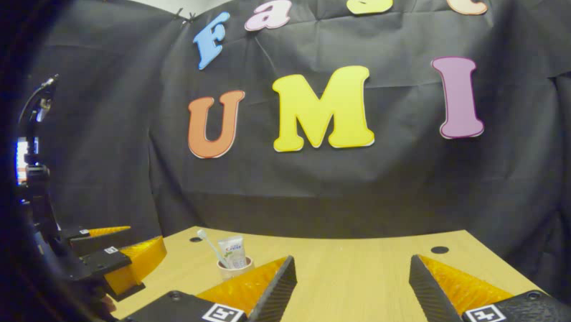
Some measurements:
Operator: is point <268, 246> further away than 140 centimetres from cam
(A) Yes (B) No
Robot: (B) No
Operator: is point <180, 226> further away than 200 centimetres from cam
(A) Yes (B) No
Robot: (B) No
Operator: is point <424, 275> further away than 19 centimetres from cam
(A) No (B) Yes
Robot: (A) No
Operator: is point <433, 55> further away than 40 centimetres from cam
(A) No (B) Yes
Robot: (B) Yes
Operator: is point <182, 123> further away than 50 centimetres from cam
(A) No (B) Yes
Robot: (B) Yes
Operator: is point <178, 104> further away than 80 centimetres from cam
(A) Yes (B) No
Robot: (A) Yes
